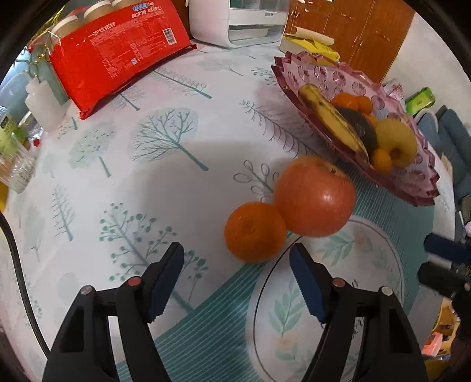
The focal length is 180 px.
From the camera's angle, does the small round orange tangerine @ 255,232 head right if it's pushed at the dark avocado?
yes
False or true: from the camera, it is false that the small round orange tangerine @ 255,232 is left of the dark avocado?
false
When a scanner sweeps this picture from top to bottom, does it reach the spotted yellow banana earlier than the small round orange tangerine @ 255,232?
yes
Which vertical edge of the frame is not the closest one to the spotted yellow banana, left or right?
left
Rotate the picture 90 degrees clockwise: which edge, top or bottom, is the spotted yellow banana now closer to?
bottom
